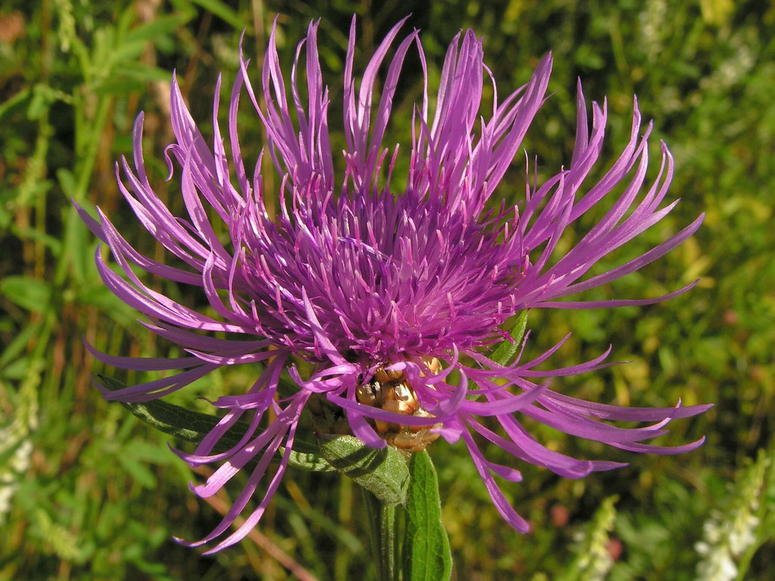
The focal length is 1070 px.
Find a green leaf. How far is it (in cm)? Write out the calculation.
Position in the image: (204, 424)
Opposite edges: (99, 379), (332, 468)
Span in the image = sqrt((332 - 99)^2 + (468 - 379)^2) = 249 px
Physical span: about 1.8 cm
Depth = focal length * physical span / span in the image = 1070 * 1.8 / 249 = 7.7 cm
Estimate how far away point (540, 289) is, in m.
0.084
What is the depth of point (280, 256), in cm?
8.8
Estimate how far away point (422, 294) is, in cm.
8.5
